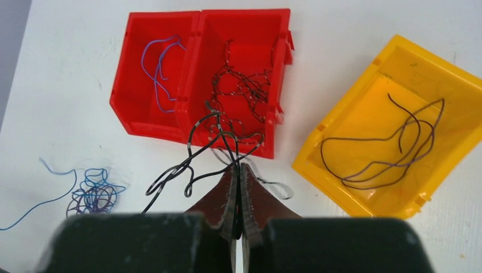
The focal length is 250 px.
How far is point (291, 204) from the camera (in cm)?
33.3
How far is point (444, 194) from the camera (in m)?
0.281
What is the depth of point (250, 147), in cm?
32.0
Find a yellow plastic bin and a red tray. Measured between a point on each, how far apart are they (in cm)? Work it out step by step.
Yellow plastic bin: pixel (434, 91), depth: about 26.9 cm
Red tray: pixel (204, 28), depth: about 32.4 cm
Offset across the image: about 27.9 cm
Depth offset = 32.4 - 26.9 = 5.5 cm
Total distance = sqrt(offset across the image^2 + depth offset^2) = sqrt(27.9^2 + 5.5^2) = 28.4 cm
